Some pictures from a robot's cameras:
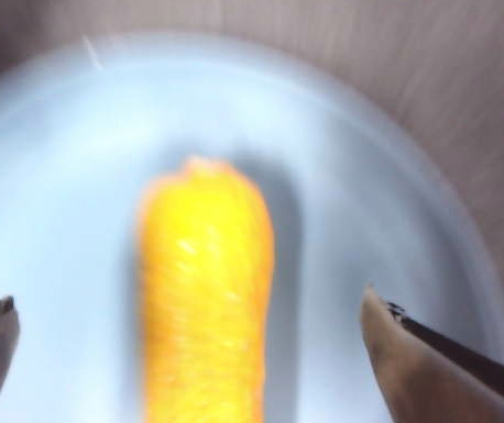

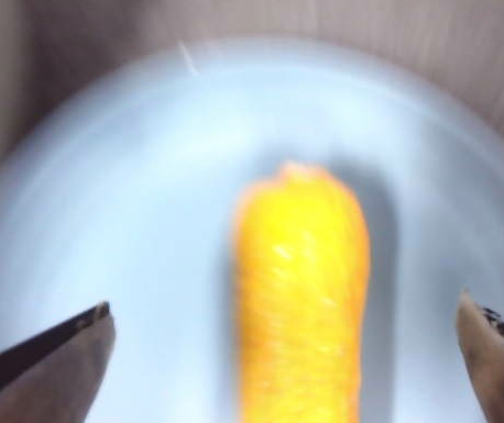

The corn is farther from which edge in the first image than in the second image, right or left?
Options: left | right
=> right
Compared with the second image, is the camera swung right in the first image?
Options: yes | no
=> yes
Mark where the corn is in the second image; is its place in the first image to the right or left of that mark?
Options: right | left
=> left
